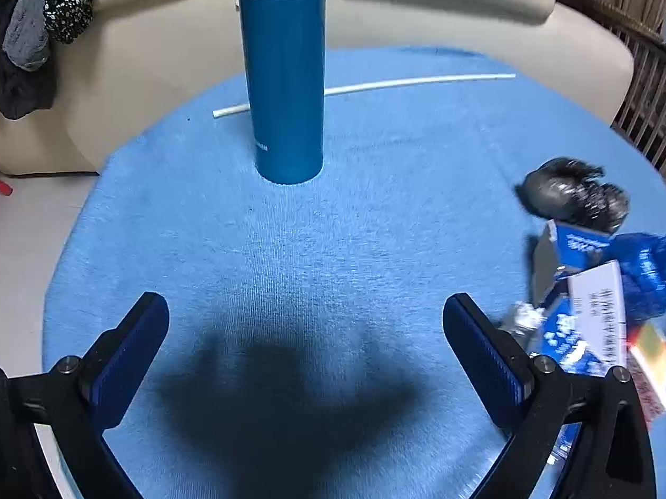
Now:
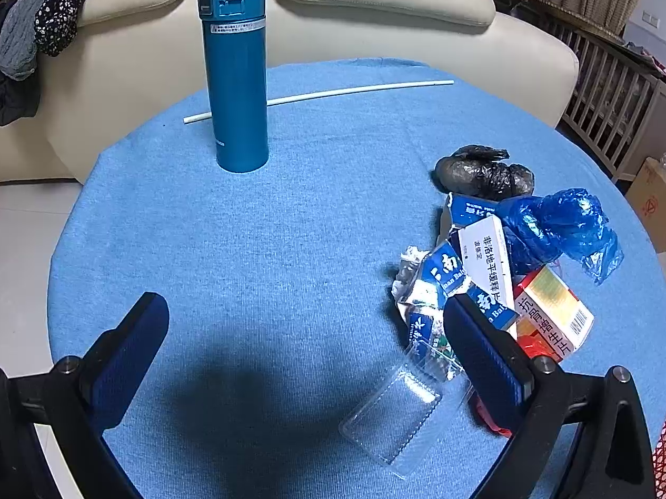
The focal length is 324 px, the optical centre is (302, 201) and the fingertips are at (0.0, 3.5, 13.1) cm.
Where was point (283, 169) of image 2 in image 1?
[343, 180]
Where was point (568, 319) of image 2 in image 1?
[663, 378]
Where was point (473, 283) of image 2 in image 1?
[586, 348]
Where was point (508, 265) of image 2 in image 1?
[625, 324]
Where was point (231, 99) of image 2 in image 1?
[278, 86]
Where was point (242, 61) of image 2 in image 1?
[293, 36]
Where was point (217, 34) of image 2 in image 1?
out of view
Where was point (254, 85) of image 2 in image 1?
[308, 67]
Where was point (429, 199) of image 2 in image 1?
[519, 224]
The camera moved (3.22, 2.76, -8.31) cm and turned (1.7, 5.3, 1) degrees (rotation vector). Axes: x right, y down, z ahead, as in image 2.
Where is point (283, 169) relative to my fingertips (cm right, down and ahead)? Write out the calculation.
Match in image 1: (343, 180)
Lens distortion: small
With the camera's turn undone = (343, 180) rotated by (-1.7, -5.3, -1) degrees = (312, 189)
Disparity in x = 312 - 283 = 29 px
Pixels from centre = 312 - 302 = 10 px
Depth = (focal length * move right - pixels from centre * move ahead) / disparity = (324 * 3.22 - 10 * (-8.31)) / 29 = (1043.28 - (-83.1)) / 29 = 1126.38 / 29 = 38.8 cm
Right of the camera = (x - centre x) * depth / focal length = (283 - 302) * 38.8 / 324 = -2.3 cm
Down from the camera = (y - centre y) * depth / focal length = (169 - 201) * 38.8 / 324 = -3.8 cm
Offset = (right, down, depth) - fingertips = (-2.3, -3.8, 38.8) - (0.0, 3.5, 13.1) = (-2.3, -7.3, 25.7) cm
If I closed now, would that point be between the fingertips? no
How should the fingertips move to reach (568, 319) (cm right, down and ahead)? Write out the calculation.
Match in image 1: (663, 378)
Lens distortion: too large to triangulate
Estimated depth ≈ 18.5 cm
Right of the camera ≈ 21.8 cm
Down from the camera ≈ 9.7 cm
Offset = (right, down, depth) - fingertips = (21.8, 9.7, 18.5) - (0.0, 3.5, 13.1) = (21.8, 6.2, 5.4) cm
If I closed now, would that point be between the fingertips? no
